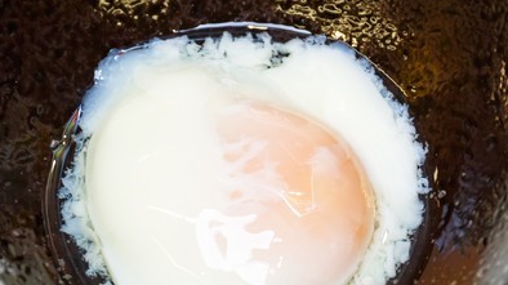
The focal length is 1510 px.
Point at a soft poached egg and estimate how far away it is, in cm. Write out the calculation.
Location: (241, 196)
Opposite edges: (76, 243), (419, 145)
Apparent span = sqrt((419 - 76)^2 + (243 - 145)^2) = 357 px
True span ≈ 7.2 cm
Depth = focal length * true span / apparent span = 1510 * 7.2 / 357 = 30.5 cm
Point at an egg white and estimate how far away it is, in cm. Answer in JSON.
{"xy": [281, 87], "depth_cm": 32.2}
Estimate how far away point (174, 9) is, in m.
0.329
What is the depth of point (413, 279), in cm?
29.8
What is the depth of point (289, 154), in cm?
30.8
